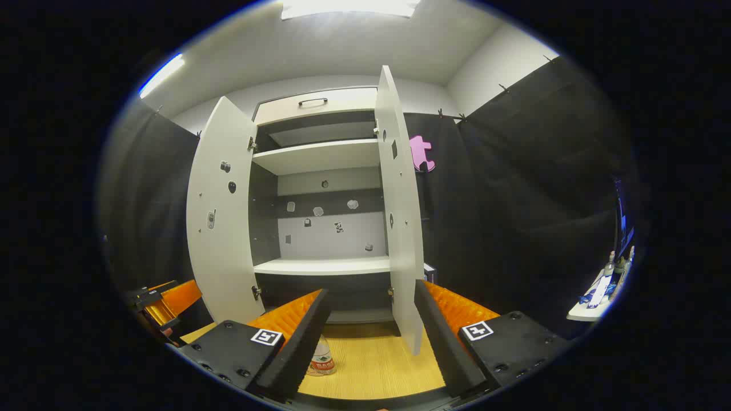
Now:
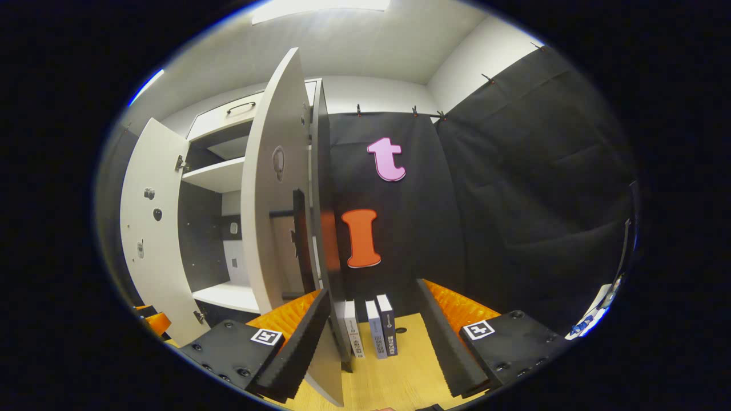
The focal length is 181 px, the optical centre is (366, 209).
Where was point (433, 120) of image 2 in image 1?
[455, 121]
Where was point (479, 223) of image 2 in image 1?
[494, 209]
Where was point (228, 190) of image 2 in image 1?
[284, 173]
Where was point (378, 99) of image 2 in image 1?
[408, 100]
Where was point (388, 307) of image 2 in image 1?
[430, 268]
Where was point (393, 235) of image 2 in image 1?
[426, 216]
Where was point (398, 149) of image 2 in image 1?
[429, 146]
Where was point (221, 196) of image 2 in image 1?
[277, 178]
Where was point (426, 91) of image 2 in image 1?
[447, 93]
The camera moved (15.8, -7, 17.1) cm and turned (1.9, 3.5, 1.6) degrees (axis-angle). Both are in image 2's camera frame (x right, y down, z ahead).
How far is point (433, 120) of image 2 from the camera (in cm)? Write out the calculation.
Same point in image 1: (455, 121)
Lens distortion: too large to triangulate
Estimated depth: about 108.1 cm
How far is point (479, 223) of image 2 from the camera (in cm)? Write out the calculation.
Same point in image 1: (494, 209)
Lens distortion: too large to triangulate
Estimated depth: about 81.9 cm
